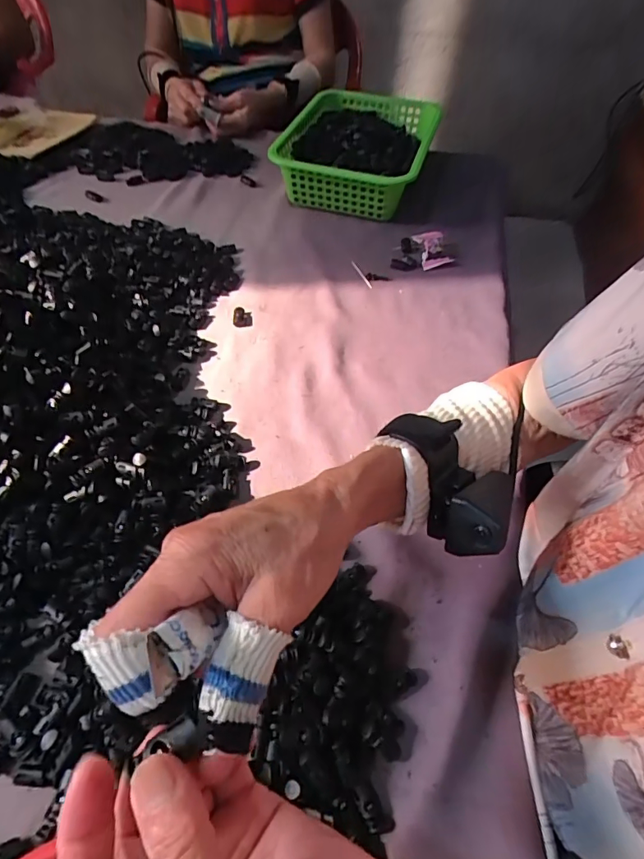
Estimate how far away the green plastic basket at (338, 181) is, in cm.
76.0
